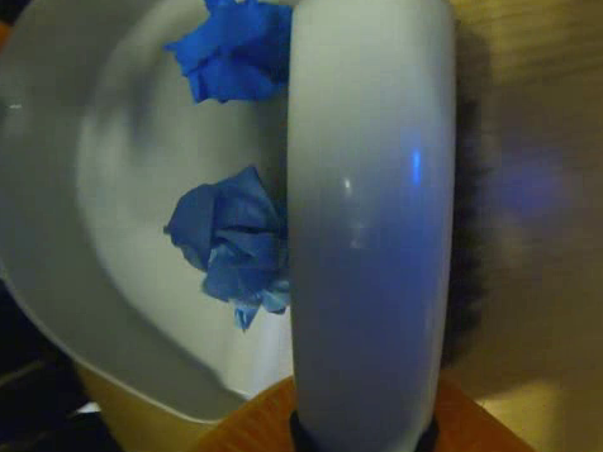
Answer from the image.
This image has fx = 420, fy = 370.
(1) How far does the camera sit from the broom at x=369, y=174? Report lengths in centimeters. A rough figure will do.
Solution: 8
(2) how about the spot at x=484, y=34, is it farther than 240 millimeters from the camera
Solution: no
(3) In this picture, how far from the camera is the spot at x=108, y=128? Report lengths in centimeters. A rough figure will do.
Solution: 18
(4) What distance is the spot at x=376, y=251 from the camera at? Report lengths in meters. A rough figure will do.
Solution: 0.08
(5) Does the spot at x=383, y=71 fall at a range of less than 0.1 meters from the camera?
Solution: yes
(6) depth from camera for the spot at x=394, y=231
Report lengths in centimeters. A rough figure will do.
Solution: 8
